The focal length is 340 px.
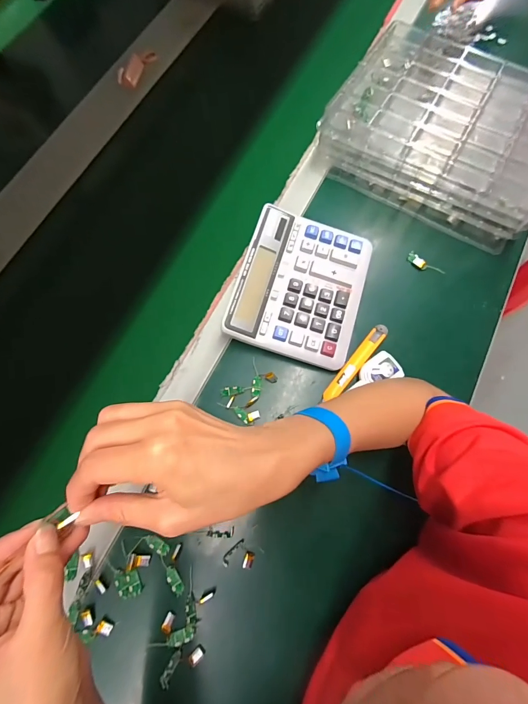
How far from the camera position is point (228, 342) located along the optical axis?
435 millimetres

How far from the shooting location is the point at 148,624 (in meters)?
0.35

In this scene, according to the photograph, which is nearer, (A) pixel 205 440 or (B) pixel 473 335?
(A) pixel 205 440

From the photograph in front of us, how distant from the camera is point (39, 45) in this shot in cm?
161.8

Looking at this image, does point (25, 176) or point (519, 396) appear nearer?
point (25, 176)

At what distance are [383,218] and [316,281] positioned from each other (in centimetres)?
17.3

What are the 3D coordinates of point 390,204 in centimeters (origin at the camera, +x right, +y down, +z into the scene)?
(18.7, -21.7, 49.6)

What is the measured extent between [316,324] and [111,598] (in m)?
0.37

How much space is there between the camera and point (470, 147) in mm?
447

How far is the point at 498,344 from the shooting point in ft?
3.68

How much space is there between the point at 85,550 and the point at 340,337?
377 millimetres

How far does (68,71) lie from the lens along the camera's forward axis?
180.1 cm

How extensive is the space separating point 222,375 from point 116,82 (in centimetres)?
52.9

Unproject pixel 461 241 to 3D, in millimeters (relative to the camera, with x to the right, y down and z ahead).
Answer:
(281, -156, 477)

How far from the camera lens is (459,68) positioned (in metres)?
0.48

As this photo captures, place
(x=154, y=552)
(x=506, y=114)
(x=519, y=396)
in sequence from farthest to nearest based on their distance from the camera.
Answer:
(x=519, y=396), (x=506, y=114), (x=154, y=552)

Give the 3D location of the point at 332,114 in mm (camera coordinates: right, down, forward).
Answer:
(92, -321, 454)

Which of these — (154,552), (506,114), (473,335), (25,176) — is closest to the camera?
(154,552)

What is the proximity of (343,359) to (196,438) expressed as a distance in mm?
263

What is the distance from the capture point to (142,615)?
348 millimetres

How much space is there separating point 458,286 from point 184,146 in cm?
91.1

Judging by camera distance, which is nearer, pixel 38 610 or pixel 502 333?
pixel 38 610

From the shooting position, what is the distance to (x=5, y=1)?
2.241 feet
